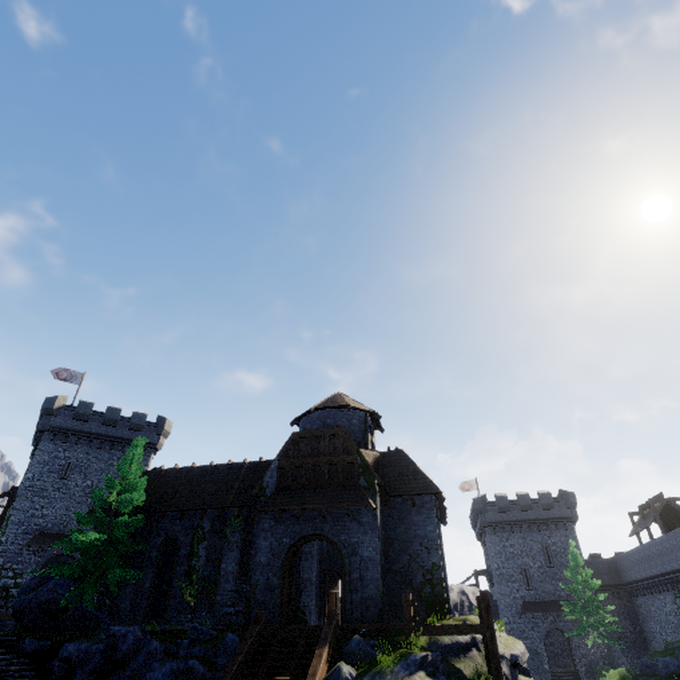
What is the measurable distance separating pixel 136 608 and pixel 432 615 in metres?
16.0

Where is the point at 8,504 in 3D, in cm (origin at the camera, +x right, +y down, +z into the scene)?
(-2979, 1485, 4101)

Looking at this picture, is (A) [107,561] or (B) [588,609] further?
(B) [588,609]

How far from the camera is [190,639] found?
690 inches

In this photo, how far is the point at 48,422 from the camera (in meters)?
41.7

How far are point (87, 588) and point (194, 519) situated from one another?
5.89 metres

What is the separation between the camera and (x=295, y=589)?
28748 mm

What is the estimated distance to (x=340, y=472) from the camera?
23.5 metres

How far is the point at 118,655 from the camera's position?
17398mm

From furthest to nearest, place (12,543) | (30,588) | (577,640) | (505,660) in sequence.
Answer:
(577,640)
(12,543)
(30,588)
(505,660)

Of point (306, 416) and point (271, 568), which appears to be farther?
point (306, 416)

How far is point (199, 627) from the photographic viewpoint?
17.7 meters

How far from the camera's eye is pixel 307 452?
962 inches

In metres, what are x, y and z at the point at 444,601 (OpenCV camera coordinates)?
(5.20, 12.96, 22.00)

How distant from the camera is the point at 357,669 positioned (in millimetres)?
15707

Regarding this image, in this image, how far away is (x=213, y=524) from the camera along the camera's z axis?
86.9ft

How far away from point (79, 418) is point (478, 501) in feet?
147

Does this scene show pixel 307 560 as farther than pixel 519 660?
Yes

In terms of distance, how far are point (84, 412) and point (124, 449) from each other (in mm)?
5344

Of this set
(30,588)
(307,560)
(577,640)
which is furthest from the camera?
(577,640)

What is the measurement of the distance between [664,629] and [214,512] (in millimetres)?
43952

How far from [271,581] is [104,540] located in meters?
10.1

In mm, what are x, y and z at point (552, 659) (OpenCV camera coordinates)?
(24429, 36583, 50980)
